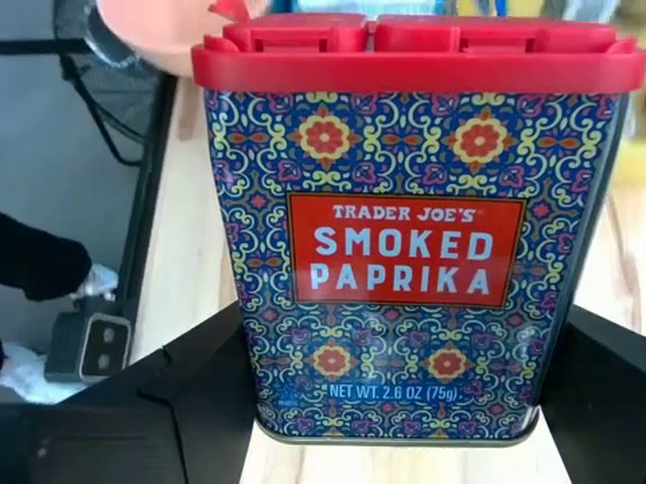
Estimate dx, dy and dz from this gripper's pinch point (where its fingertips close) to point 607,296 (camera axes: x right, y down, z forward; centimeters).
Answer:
(19.3, 2.3, 20.0)

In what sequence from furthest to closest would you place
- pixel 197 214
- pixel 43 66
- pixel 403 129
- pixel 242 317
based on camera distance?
pixel 43 66, pixel 197 214, pixel 242 317, pixel 403 129

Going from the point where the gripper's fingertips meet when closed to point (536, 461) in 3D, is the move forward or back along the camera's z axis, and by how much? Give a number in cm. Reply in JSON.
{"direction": "forward", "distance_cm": 17.4}

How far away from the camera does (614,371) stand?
7.1 centimetres

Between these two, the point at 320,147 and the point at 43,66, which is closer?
the point at 320,147

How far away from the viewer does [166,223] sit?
0.38 m

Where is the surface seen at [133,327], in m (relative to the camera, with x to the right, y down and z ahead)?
(-0.144, 0.066, 0.349)

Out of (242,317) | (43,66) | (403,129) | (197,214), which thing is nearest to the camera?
(403,129)

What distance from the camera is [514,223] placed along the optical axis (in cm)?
6.6

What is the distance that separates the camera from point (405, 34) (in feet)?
0.20

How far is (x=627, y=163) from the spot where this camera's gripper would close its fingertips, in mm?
291

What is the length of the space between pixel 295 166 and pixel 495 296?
4.0cm

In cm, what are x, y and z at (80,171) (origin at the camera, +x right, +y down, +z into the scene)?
(-74.2, -21.8, 140.1)

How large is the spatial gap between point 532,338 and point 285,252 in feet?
0.15

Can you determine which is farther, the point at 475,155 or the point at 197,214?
the point at 197,214

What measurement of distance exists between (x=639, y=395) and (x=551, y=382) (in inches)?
1.10

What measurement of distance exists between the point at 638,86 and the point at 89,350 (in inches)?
12.95

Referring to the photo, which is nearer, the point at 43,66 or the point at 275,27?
the point at 275,27

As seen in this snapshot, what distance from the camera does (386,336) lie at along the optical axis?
0.260 feet

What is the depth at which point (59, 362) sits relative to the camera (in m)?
0.30

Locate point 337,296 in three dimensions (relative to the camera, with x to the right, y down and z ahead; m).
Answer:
(0.003, 0.009, 0.076)

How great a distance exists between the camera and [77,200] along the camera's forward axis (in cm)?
136.4

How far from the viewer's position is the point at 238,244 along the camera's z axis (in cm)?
7.2

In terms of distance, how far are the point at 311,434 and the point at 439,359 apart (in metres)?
0.03

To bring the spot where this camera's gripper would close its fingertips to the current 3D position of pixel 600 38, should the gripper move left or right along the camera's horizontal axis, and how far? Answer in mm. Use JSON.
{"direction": "right", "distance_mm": 18}

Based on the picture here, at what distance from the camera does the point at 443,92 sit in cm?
5.6
